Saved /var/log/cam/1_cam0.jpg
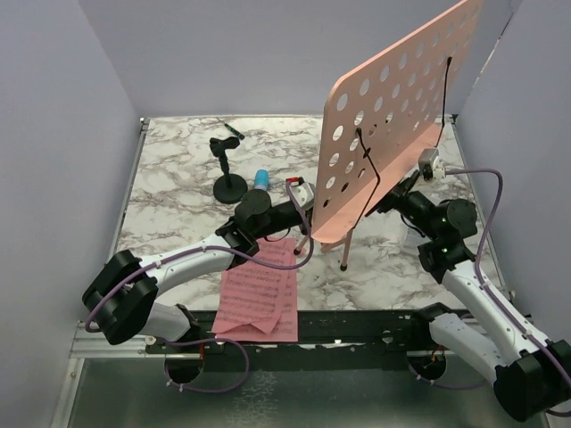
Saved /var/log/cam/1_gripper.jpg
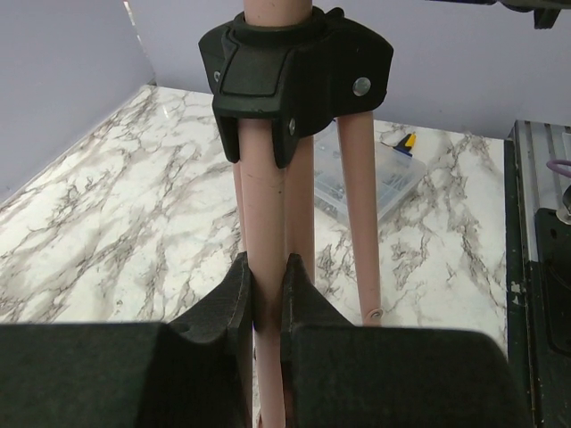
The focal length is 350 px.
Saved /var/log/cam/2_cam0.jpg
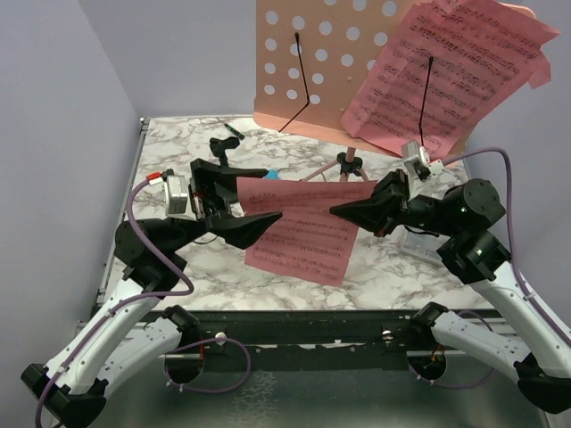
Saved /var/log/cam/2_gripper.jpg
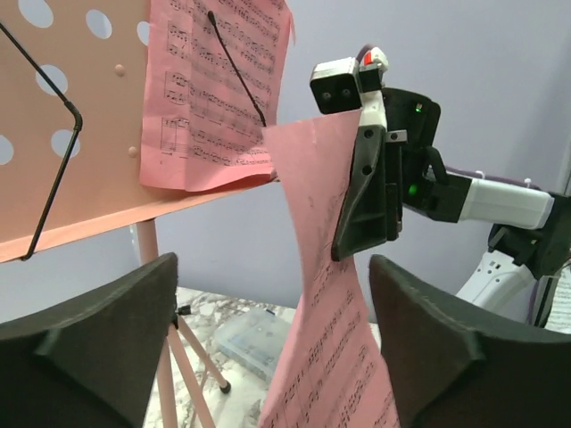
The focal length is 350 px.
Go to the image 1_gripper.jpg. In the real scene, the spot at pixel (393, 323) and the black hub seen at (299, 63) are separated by 33.4cm, point to point.
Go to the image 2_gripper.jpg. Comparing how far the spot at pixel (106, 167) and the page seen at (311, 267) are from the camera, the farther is the spot at pixel (106, 167).
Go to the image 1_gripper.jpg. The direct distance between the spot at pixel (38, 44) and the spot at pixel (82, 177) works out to 22.1cm.
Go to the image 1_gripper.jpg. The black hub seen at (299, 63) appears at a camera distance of 10.1cm.
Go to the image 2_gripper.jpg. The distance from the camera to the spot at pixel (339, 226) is 25.2cm.
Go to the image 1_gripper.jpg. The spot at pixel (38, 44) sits 55.1cm from the camera.
